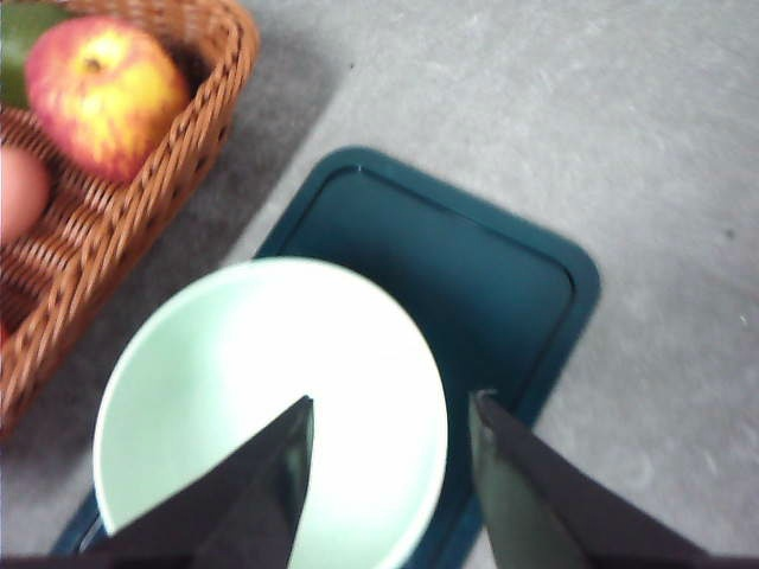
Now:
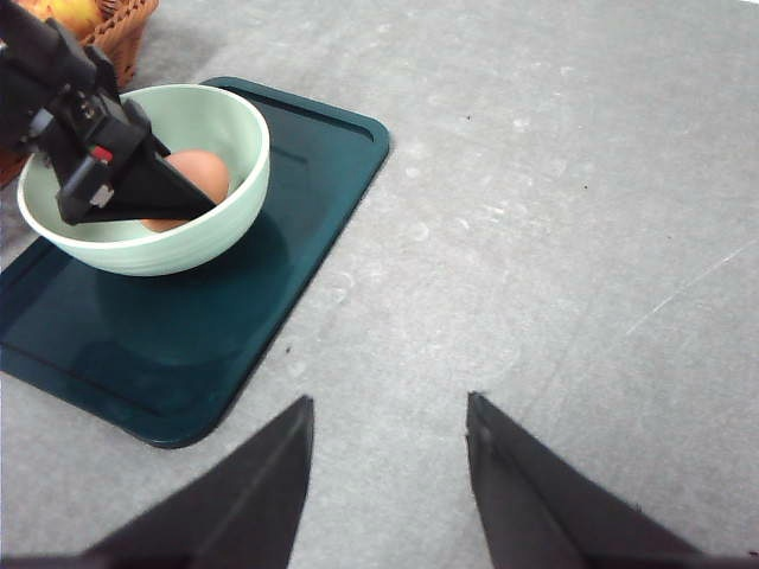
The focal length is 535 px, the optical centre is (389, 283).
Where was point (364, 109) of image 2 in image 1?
[557, 209]
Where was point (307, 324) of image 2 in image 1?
out of view
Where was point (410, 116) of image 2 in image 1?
[632, 228]
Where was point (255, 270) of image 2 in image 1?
hidden
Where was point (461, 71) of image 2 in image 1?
[721, 129]
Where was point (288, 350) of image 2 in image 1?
out of view
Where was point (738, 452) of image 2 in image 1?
out of view
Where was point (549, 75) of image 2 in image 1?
out of view
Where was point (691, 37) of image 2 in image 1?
out of view
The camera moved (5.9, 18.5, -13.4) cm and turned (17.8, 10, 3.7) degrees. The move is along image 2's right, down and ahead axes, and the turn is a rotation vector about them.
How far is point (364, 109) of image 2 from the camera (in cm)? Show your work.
In image 1: (557, 209)
Lens distortion: small
Without the rotation = (557, 209) rotated by (-17.8, -10, -3.7) degrees = (459, 369)
Disparity in y = 369 - 109 = 260 px
Pixels from centre = 369 - 283 = 86 px
Depth = (focal length * move down - pixels from centre * move ahead) / disparity = (535 * 18.5 - 86 * (-13.4)) / 260 = (9897.5 - (-1152.4)) / 260 = 11049.9 / 260 = 42.5 cm
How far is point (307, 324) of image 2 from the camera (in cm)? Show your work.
In image 1: out of view, so can't triangulate
Depth by eye: about 31.3 cm
